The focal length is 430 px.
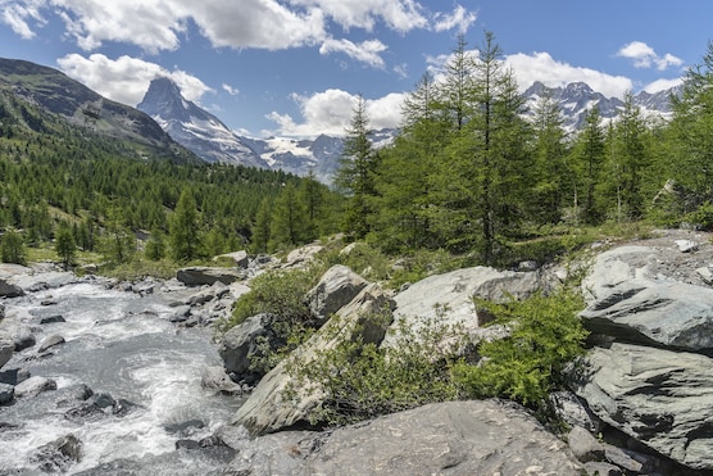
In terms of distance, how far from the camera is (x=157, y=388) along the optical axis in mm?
15980

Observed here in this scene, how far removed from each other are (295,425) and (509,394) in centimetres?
525

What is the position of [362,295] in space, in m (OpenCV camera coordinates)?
(0.19, 2.00, 14.74)

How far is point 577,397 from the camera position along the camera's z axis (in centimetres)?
858

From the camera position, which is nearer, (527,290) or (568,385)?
(568,385)

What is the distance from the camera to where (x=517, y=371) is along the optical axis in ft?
28.1

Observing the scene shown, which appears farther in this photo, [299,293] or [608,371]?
[299,293]

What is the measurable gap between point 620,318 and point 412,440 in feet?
15.5

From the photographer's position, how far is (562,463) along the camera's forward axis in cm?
682

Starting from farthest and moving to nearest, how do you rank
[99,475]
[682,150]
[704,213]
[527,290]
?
[682,150], [704,213], [527,290], [99,475]

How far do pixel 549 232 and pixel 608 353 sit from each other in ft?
54.6

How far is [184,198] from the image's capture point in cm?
5857

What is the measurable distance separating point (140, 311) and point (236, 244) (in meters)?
50.3

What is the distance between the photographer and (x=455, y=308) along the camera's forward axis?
1331 cm

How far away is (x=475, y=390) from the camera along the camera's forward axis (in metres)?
9.25

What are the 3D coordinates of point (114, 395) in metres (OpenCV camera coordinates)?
(-8.86, 5.78, 15.19)

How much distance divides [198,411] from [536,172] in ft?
56.5

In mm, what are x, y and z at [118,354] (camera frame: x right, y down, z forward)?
(-11343, 5561, 19808)

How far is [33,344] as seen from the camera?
20970mm

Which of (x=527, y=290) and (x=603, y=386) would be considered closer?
(x=603, y=386)

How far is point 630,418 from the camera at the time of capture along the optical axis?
7346 mm

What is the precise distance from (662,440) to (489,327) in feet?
14.0

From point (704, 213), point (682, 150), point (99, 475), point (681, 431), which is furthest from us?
point (682, 150)
